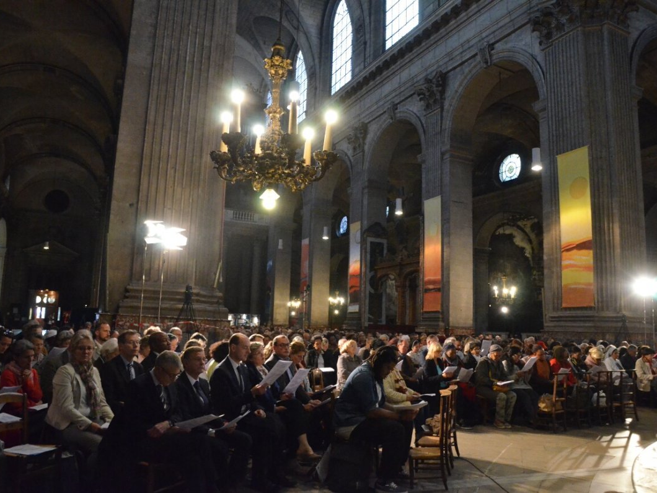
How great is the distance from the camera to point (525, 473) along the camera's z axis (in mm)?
5012

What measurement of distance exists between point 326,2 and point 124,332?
22577mm

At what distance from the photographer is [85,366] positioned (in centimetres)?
392

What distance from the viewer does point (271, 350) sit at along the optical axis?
624cm

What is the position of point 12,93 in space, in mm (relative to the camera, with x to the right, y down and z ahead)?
(-12879, -6243, 21032)

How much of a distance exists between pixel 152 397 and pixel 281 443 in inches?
57.6

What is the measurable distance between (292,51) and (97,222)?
1374 cm

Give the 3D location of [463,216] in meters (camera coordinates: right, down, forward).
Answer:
(4.11, -0.91, 15.83)

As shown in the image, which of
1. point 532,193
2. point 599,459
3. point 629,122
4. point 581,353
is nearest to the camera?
point 599,459

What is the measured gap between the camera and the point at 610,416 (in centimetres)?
800

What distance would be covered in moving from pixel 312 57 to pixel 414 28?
7861 mm

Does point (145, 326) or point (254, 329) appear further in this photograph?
point (254, 329)

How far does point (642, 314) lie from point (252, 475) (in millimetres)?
10266

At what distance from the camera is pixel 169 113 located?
9195 mm

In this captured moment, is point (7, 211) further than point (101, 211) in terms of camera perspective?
Yes

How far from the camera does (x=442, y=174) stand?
15937mm

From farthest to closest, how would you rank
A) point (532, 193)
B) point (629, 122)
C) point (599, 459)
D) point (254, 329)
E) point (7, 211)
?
point (7, 211), point (532, 193), point (254, 329), point (629, 122), point (599, 459)

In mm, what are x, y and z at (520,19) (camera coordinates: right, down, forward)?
(4979, -5890, 13504)

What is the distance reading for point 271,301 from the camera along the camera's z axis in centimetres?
2719

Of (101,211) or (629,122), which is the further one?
(101,211)

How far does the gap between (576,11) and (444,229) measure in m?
6.56

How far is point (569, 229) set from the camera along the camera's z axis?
11.8m

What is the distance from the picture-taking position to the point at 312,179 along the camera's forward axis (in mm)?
9482
